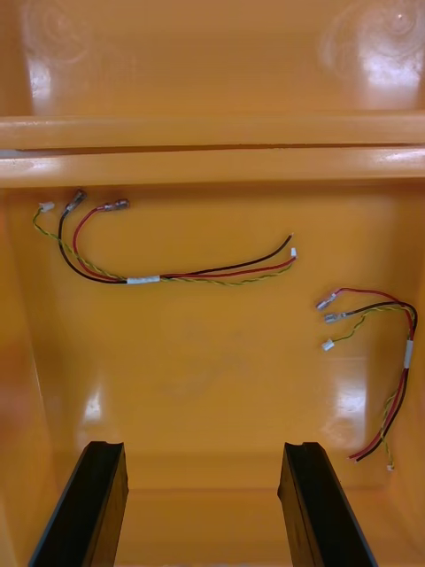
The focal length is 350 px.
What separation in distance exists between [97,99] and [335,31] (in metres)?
0.15

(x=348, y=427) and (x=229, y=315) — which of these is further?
(x=348, y=427)

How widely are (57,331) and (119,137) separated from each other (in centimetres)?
16.5

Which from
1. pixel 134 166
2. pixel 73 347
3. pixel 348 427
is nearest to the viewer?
pixel 134 166

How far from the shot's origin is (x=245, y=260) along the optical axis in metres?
0.25

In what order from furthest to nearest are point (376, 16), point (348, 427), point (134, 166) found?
point (348, 427)
point (376, 16)
point (134, 166)

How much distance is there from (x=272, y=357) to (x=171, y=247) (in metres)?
0.12

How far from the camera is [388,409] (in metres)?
0.29

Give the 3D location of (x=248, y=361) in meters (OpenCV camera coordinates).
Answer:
(0.035, 0.062, 0.278)

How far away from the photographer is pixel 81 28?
0.690 feet

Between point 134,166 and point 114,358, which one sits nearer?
point 134,166

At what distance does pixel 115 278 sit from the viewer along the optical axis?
0.846 feet

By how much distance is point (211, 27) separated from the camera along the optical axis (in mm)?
210

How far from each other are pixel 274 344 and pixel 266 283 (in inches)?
1.97

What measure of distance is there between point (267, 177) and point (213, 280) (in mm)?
100

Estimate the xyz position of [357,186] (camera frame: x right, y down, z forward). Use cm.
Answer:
(10.5, -6.7, 24.0)

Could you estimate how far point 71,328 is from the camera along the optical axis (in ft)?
0.89

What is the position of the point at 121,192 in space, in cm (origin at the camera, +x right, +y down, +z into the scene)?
(-5.7, -6.2, 24.0)

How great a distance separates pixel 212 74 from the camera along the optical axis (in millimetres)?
218

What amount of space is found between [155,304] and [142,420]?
10.6cm

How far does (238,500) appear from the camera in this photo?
0.31 m

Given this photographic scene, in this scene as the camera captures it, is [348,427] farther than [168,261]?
Yes

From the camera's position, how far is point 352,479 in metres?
0.31
